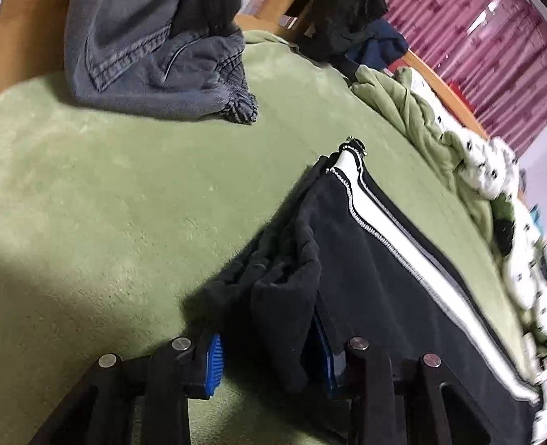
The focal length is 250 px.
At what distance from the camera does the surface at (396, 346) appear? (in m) Approx. 0.141 metres.
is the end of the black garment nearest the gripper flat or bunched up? bunched up
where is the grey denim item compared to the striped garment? the grey denim item is to the left of the striped garment and further back.
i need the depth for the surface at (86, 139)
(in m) Approx. 0.113 metres.
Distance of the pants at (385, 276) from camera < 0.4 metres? Yes.
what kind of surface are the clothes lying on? a soft green fabric cover
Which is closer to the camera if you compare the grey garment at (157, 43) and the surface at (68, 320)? The surface at (68, 320).
